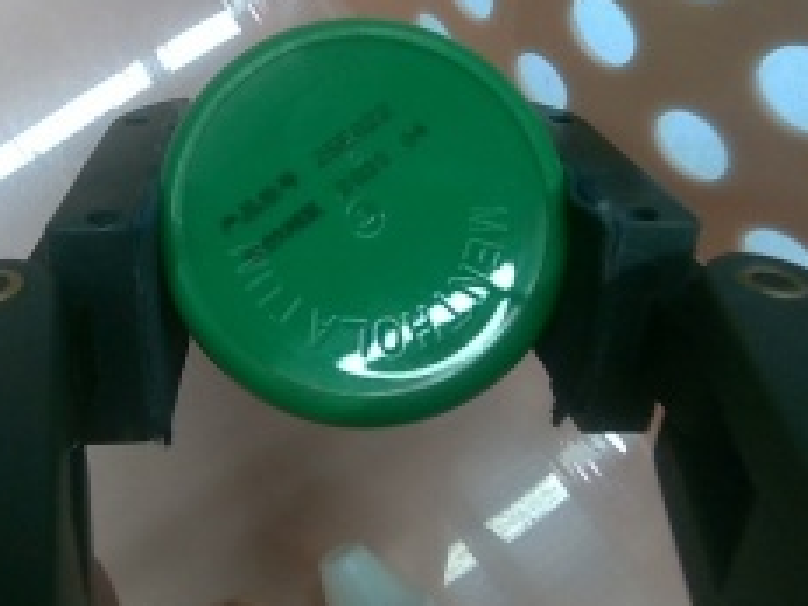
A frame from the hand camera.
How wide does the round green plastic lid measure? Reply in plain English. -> That'd be about 0.035 m.
